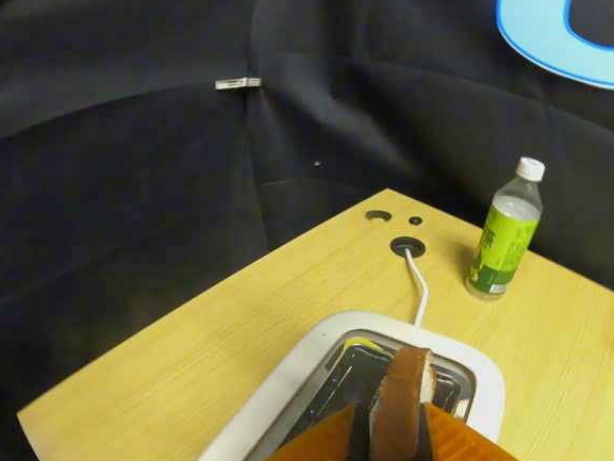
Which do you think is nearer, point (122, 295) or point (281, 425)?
point (281, 425)

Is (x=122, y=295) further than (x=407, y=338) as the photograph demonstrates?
Yes

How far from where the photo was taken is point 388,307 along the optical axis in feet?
1.347

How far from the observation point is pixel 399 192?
0.701 meters

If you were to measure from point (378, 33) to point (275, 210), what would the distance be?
1.683 feet

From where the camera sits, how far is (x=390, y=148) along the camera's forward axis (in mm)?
667

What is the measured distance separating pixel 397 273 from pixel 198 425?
33.8 cm

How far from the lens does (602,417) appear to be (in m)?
0.222

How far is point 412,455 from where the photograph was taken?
0.085m

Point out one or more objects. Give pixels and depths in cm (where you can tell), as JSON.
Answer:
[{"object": "green bottle", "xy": [504, 239], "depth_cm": 35.5}, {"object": "white cord", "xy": [420, 310]}, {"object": "toaster", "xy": [260, 425], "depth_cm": 13.9}, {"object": "worktop", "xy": [185, 382], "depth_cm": 33.5}]

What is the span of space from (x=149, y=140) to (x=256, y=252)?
42.9cm

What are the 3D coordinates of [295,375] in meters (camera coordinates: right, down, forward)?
(-0.009, 0.083, 0.165)

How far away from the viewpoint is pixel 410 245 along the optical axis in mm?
521

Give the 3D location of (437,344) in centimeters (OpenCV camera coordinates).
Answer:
(7.1, 7.3, 17.4)

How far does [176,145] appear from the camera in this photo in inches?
25.40

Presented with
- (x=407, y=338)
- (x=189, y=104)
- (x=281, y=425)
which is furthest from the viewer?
(x=189, y=104)

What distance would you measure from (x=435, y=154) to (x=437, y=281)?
0.293 meters

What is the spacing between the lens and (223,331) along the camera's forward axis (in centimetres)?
39.9
